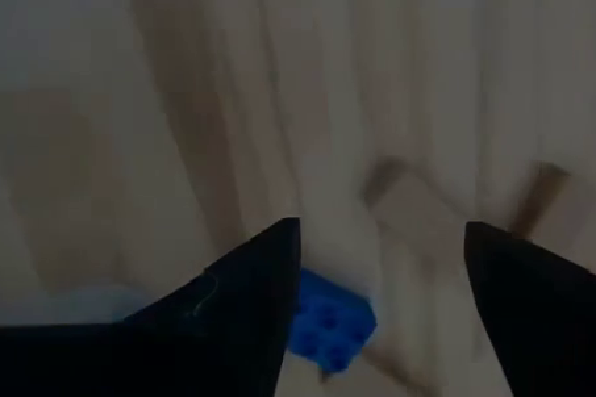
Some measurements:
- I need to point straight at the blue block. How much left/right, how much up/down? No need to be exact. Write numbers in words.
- left by two centimetres; down by eight centimetres
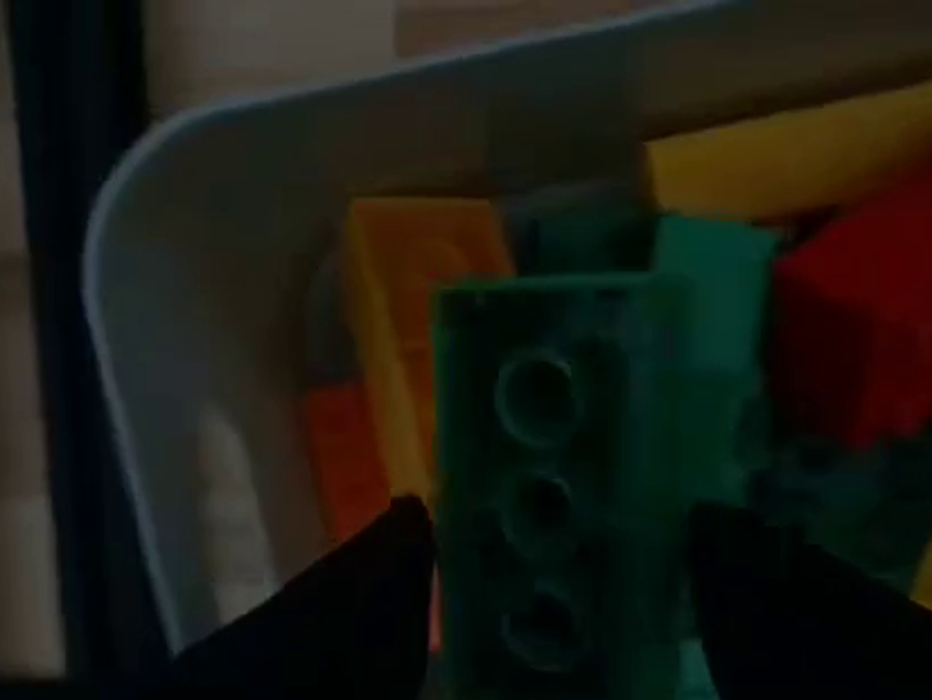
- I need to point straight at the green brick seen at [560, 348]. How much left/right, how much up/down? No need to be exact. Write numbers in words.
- left by zero centimetres; up by three centimetres
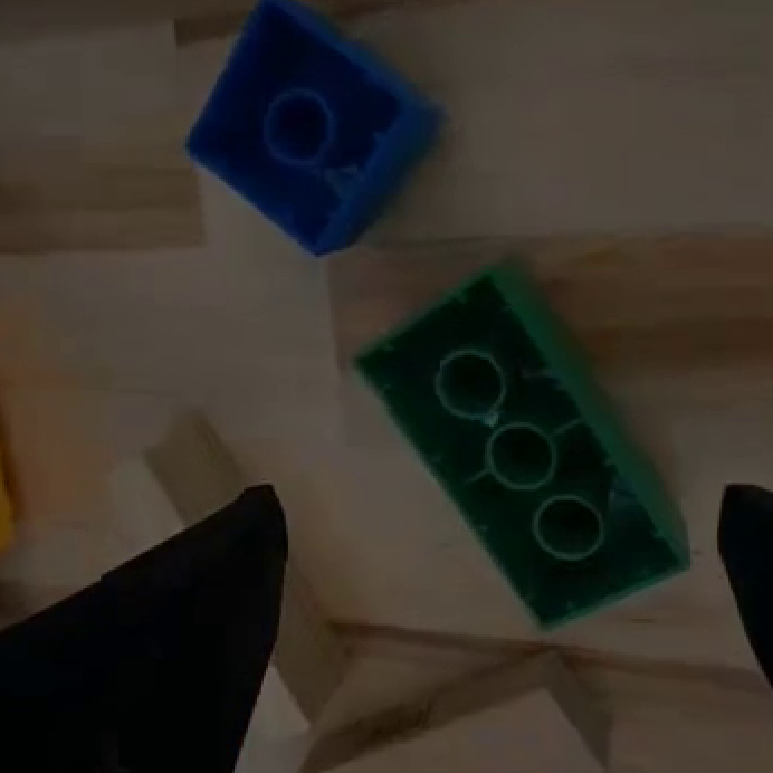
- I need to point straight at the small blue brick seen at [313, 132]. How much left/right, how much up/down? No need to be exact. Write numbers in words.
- left by three centimetres; up by five centimetres
